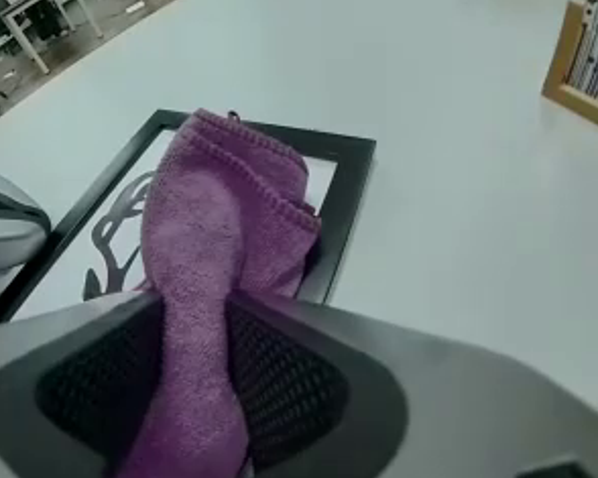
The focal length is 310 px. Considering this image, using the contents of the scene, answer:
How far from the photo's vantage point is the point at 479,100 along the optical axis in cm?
18.4

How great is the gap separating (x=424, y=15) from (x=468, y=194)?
0.642 ft

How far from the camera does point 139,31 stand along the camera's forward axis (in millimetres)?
315

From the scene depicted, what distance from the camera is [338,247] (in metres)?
0.138

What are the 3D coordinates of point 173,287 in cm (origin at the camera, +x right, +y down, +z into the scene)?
(-4.5, 2.0, 11.0)

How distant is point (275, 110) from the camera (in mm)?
199

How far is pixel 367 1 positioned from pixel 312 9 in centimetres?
5.9

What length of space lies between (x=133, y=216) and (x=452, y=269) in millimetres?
160

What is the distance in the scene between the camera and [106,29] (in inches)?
94.37

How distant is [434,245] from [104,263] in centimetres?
16.0

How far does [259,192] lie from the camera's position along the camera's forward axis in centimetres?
12.3

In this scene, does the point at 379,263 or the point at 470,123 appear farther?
the point at 470,123

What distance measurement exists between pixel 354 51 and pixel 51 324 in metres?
0.259

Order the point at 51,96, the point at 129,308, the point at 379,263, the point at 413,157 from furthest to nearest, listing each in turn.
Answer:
the point at 51,96 > the point at 413,157 > the point at 379,263 > the point at 129,308

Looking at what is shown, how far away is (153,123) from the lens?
0.191 metres

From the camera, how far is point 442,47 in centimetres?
21.3

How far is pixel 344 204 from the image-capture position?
147 mm

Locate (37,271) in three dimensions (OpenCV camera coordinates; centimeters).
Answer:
(-14.5, 2.9, 14.0)

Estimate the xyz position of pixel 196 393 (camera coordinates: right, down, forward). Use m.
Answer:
(-0.034, 0.058, 0.109)

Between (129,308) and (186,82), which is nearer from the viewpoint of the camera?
(129,308)

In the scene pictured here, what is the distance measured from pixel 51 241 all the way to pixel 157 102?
14.6cm

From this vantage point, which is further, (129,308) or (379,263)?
(379,263)

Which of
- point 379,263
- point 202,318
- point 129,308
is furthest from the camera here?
point 379,263
